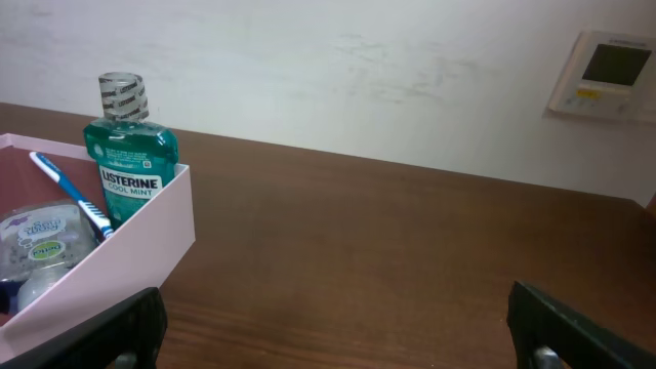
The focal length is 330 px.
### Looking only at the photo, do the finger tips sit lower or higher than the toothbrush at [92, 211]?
Lower

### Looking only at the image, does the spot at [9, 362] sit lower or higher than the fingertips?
Lower

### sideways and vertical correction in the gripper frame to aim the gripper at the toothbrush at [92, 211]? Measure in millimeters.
Left: 226 mm, then down: 86 mm

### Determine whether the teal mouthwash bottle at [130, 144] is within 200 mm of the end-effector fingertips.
No

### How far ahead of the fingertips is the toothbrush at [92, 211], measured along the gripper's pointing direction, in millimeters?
205 mm

